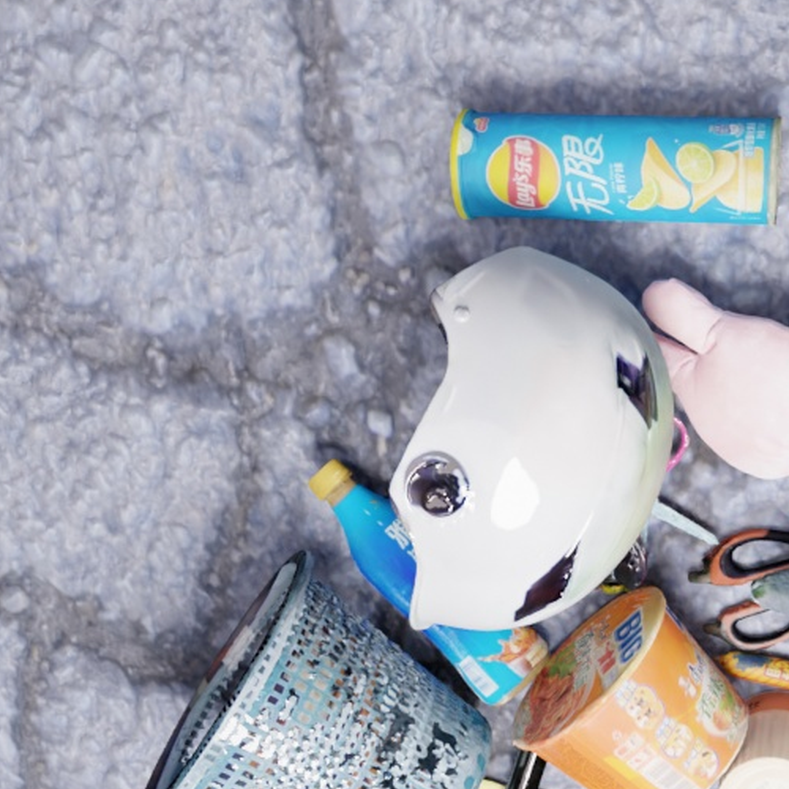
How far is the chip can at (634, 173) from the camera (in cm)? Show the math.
Opposite edges: (449, 163), (776, 171)
Actual span across the view: about 21.4 cm
Span in pixels = sqrt((776 - 449)^2 + (171 - 163)^2) = 327 px
Focal length: about 1450 px
Depth = focal length * actual span / span in pixels = 1450 * 21.4 / 327 = 94.9 cm
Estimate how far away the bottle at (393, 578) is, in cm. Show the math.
Opposite edges: (315, 473), (528, 686)
Actual span across the view: about 22.4 cm
Span in pixels = sqrt((528 - 315)^2 + (686 - 473)^2) = 301 px
Depth = focal length * actual span / span in pixels = 1450 * 22.4 / 301 = 107.9 cm
